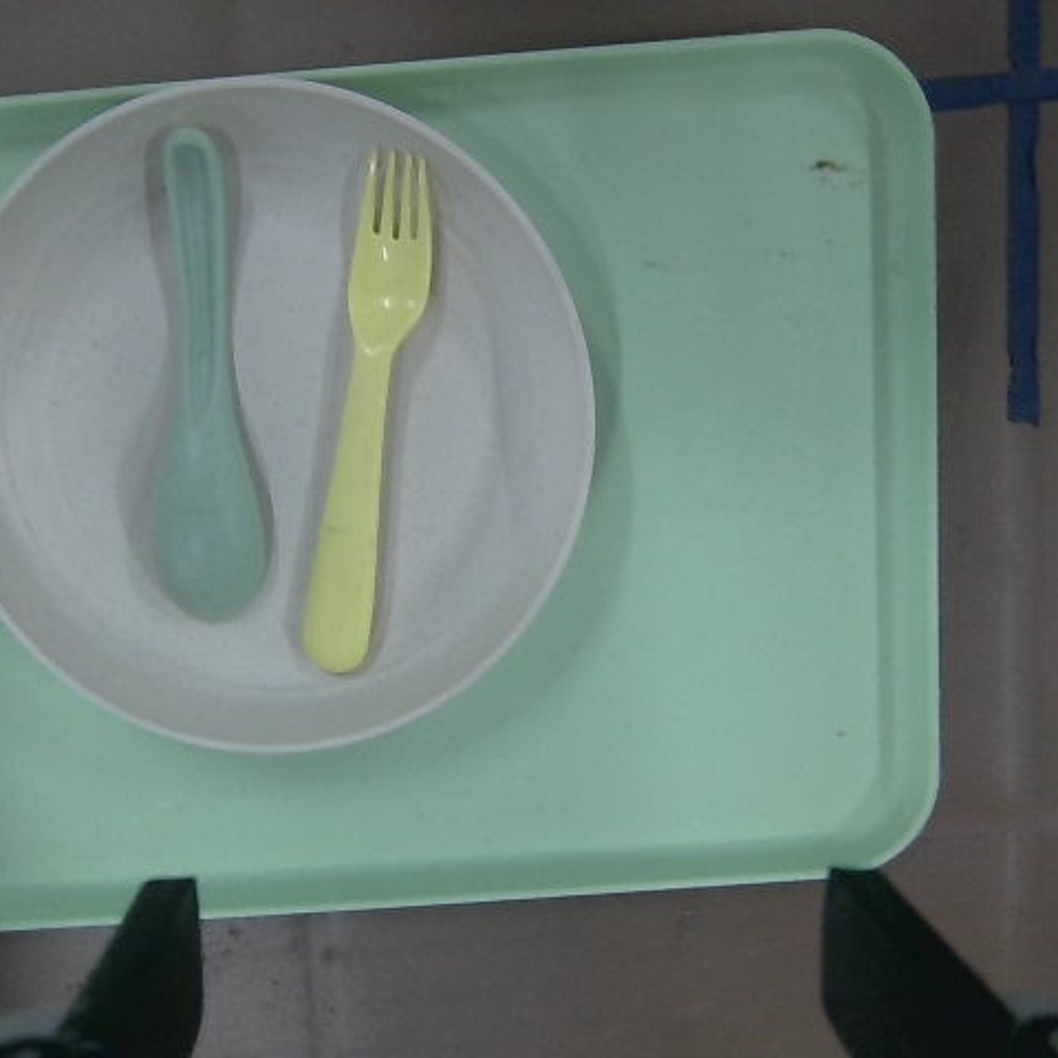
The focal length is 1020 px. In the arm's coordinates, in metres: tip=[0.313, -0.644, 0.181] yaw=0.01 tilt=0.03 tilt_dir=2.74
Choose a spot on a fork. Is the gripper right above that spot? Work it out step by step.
Fork: pixel (389, 285)
Where the gripper would land: (483, 674)
Error right in the picture ≈ -0.028 m
Error up in the picture ≈ 0.120 m
Picture right, in the arm's axes = (cos(yaw), sin(yaw)) = (cos(0.01), sin(0.01)) = (1.000, 0.010)
Picture up, in the arm's axes = (-sin(yaw), cos(yaw)) = (-0.010, 1.000)
Move = error right · picture right + error up · picture up = -0.028 · (1.000, 0.010) + 0.120 · (-0.010, 1.000) = (-0.029, 0.120) m
Target = tip + move = (0.313, -0.644) + (-0.029, 0.120) = (0.284, -0.524) m
Distance to move = √((-0.029)² + 0.120²) = 0.123 m
Lined up (within 0.02 m)? 0.123 ≥ 0.02, so no
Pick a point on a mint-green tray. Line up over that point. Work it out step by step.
Mint-green tray: pixel (713, 715)
Where the gripper would land: (483, 674)
Error right in the picture ≈ 0.077 m
Error up in the picture ≈ -0.020 m
Picture right, in the arm's axes = (cos(yaw), sin(yaw)) = (cos(0.01), sin(0.01)) = (1.000, 0.010)
Picture up, in the arm's axes = (-sin(yaw), cos(yaw)) = (-0.010, 1.000)
Move = error right · picture right + error up · picture up = 0.077 · (1.000, 0.010) + (-0.020) · (-0.010, 1.000) = (0.077, -0.019) m
Target = tip + move = (0.313, -0.644) + (0.077, -0.019) = (0.390, -0.663) m
Distance to move = √(0.077² + (-0.019)²) = 0.079 m
Lined up before moving (within 0.02 m)? 0.079 ≥ 0.02, so no
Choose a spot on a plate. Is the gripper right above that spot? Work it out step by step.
Plate: pixel (51, 386)
Where the gripper would land: (483, 674)
Error right in the picture ≈ -0.136 m
Error up in the picture ≈ 0.091 m
Picture right, in the arm's axes = (cos(yaw), sin(yaw)) = (cos(0.01), sin(0.01)) = (1.000, 0.010)
Picture up, in the arm's axes = (-sin(yaw), cos(yaw)) = (-0.010, 1.000)
Move = error right · picture right + error up · picture up = -0.136 · (1.000, 0.010) + 0.091 · (-0.010, 1.000) = (-0.137, 0.090) m
Target = tip + move = (0.313, -0.644) + (-0.137, 0.090) = (0.176, -0.554) m
Distance to move = √((-0.137)² + 0.090²) = 0.164 m
Lined up (within 0.02 m)? 0.164 ≥ 0.02, so no
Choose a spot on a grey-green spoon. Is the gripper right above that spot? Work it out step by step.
Grey-green spoon: pixel (208, 508)
Where the gripper would land: (483, 674)
Error right in the picture ≈ -0.087 m
Error up in the picture ≈ 0.052 m
Picture right, in the arm's axes = (cos(yaw), sin(yaw)) = (cos(0.01), sin(0.01)) = (1.000, 0.010)
Picture up, in the arm's axes = (-sin(yaw), cos(yaw)) = (-0.010, 1.000)
Move = error right · picture right + error up · picture up = -0.087 · (1.000, 0.010) + 0.052 · (-0.010, 1.000) = (-0.088, 0.051) m
Target = tip + move = (0.313, -0.644) + (-0.088, 0.051) = (0.225, -0.593) m
Distance to move = √((-0.088)² + 0.051²) = 0.102 m
Lined up (within 0.02 m)? 0.102 ≥ 0.02, so no
